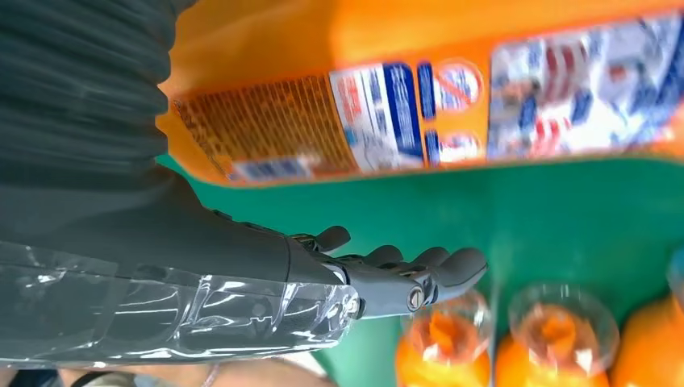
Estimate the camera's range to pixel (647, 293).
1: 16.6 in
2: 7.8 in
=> 2
